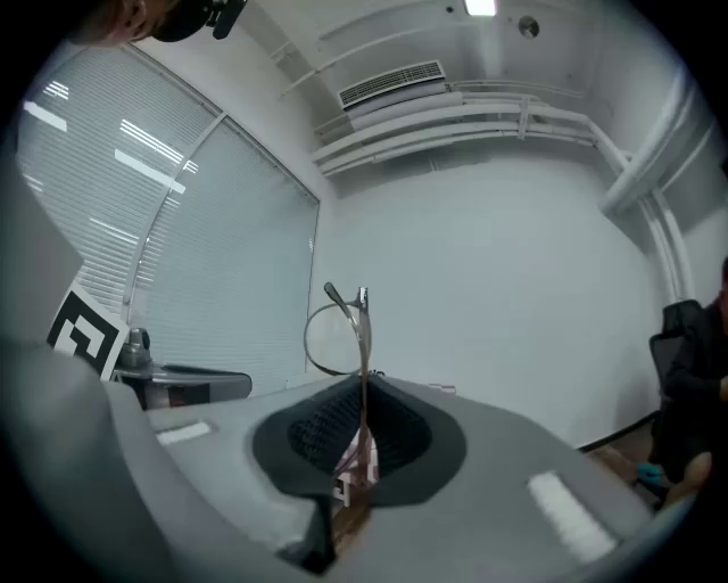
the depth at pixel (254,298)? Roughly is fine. 89 cm from the camera.
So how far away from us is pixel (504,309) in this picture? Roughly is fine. It's about 97 cm away.
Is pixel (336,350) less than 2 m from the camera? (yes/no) yes
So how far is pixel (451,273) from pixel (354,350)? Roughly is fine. Approximately 95 cm.
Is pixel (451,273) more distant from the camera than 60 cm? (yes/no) yes
